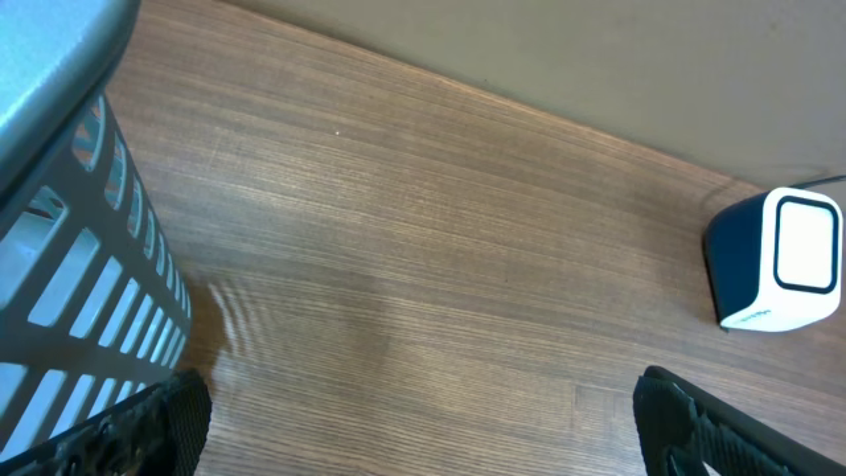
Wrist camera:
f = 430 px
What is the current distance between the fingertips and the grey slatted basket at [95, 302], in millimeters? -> Approximately 117 millimeters.
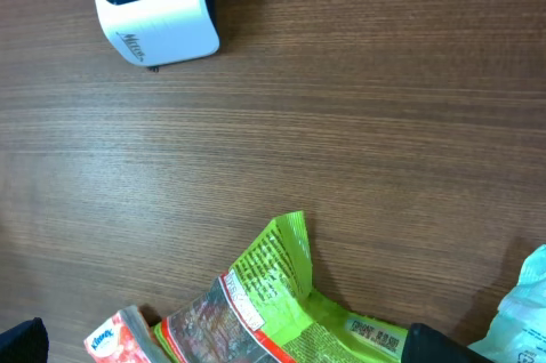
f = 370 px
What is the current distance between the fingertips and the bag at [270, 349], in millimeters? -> Approximately 180 millimeters.
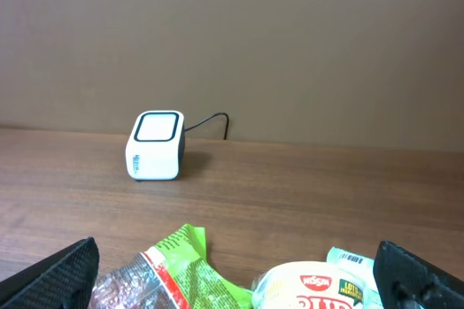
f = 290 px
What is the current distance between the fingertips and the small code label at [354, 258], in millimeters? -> Approximately 245 millimeters.
